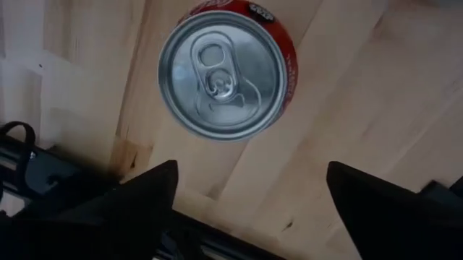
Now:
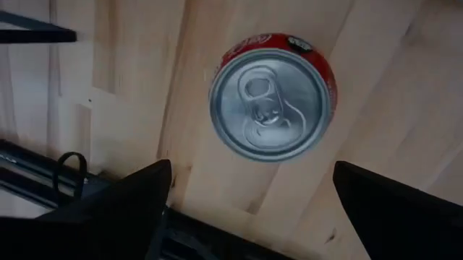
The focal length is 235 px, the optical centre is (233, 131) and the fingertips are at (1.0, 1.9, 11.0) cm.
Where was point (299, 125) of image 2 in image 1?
[254, 101]
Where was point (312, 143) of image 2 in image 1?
[267, 122]
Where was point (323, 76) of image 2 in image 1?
[283, 50]
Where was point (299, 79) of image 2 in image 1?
[257, 50]
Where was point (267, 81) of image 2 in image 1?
[222, 49]
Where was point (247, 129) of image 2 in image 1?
[198, 102]
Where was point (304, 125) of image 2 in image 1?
[259, 102]
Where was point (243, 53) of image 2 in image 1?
[198, 15]
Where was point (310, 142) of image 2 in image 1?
[266, 121]
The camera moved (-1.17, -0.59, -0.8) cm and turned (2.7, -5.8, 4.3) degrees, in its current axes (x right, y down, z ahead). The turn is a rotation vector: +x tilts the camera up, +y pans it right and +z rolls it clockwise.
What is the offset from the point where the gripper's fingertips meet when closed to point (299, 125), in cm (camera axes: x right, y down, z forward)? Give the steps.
In image 1: (254, 101)
Lens distortion: small
Without the rotation = (254, 101) rotated by (-2.7, 5.8, -4.3) degrees = (276, 109)
Disparity in x = 276 - 299 = -23 px
Pixels from centre = 276 - 233 = 43 px
Depth = (focal length * move right - pixels from centre * move ahead) / disparity = (235 * (-1.17) - 43 * (-0.8)) / (-23) = (-274.95 - (-34.4)) / (-23) = -240.55 / (-23) = 10.5 cm
Right of the camera = (x - centre x) * depth / focal length = (299 - 233) * 10.5 / 235 = 2.9 cm
Down from the camera = (y - centre y) * depth / focal length = (125 - 131) * 10.5 / 235 = -0.3 cm
From the fingertips = (right, down, depth) - fingertips = (2.9, -0.3, 10.5) - (1.0, 1.9, 11.0) = (1.9, -2.2, -0.5) cm
Between the fingers? no
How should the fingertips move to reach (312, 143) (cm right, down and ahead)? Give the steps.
In image 1: (267, 122)
Lens distortion: small
Without the rotation = (267, 122) rotated by (-2.7, 5.8, -4.3) degrees = (291, 130)
Disparity in x = 291 - 312 = -21 px
Pixels from centre = 291 - 233 = 58 px
Depth = (focal length * move right - pixels from centre * move ahead) / disparity = (235 * (-1.17) - 58 * (-0.8)) / (-21) = (-274.95 - (-46.4)) / (-21) = -228.55 / (-21) = 10.9 cm
Right of the camera = (x - centre x) * depth / focal length = (312 - 233) * 10.9 / 235 = 3.7 cm
Down from the camera = (y - centre y) * depth / focal length = (143 - 131) * 10.9 / 235 = 0.6 cm
From the fingertips = (right, down, depth) - fingertips = (3.7, 0.6, 10.9) - (1.0, 1.9, 11.0) = (2.7, -1.3, -0.1) cm
Between the fingers? maybe
